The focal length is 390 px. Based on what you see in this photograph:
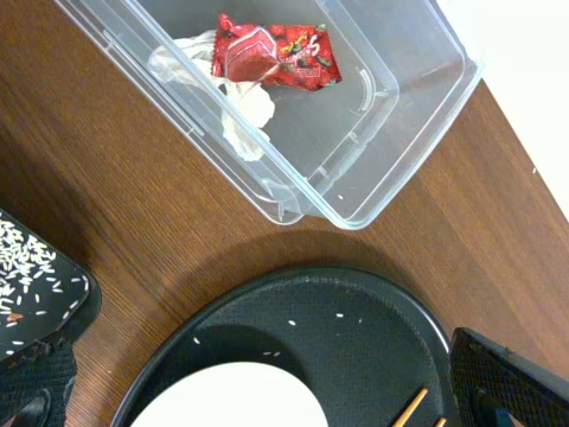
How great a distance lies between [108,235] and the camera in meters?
0.284

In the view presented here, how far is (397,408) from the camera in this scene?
15.62 inches

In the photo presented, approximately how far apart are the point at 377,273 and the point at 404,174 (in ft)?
0.479

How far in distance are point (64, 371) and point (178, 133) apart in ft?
0.795

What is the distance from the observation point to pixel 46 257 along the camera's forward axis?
26.2 centimetres

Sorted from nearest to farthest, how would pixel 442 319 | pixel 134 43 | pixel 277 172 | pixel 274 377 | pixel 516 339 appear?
1. pixel 277 172
2. pixel 134 43
3. pixel 274 377
4. pixel 442 319
5. pixel 516 339

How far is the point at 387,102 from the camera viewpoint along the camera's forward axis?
0.376m

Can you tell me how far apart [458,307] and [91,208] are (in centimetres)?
38.7

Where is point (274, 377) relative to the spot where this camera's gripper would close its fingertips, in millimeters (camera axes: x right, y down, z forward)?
(-3, 107, 234)

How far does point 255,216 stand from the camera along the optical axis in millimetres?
335

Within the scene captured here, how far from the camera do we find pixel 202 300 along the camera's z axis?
1.035ft

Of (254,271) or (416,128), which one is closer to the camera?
(416,128)

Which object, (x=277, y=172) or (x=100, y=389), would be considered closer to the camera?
(x=277, y=172)

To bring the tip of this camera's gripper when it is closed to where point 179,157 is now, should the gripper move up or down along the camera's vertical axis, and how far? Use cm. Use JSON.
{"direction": "up", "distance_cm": 7.9}

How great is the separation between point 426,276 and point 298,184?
24.6 centimetres

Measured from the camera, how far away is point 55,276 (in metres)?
0.264

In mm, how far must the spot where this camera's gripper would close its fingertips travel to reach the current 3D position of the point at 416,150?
226

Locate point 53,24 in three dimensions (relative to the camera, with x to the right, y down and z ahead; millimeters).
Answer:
(-166, -137, 267)

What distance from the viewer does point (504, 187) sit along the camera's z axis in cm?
46.6

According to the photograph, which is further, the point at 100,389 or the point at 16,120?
the point at 100,389

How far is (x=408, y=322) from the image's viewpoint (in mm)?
397

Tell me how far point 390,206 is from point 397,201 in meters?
0.011

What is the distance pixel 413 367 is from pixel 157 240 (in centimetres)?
29.1

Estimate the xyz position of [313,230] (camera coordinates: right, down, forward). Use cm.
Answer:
(2.6, 1.6, 35.9)

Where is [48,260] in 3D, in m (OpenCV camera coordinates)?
(-0.167, 0.033, 0.262)

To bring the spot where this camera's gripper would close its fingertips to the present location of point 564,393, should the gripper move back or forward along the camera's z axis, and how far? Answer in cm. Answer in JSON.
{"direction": "back", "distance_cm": 3.0}

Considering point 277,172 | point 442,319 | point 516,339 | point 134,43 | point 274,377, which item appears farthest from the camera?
point 516,339
